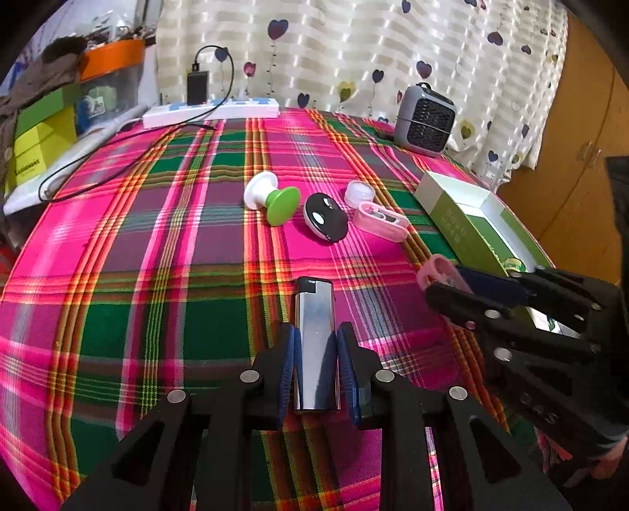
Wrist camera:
Q: To bring the camera into contact with one of the small white cap at (357,192) or the grey mini heater at (424,123), which needs less travel?
A: the small white cap
Q: Which is horizontally closer to the image's right edge, the silver lighter at (315,384) or the grey mini heater at (424,123)?
A: the grey mini heater
Q: In OpenGL-style texture coordinates with v = 0 at the bottom of the image, which has the greater v, the silver lighter at (315,384) or the small white cap at (357,192)?
A: the small white cap
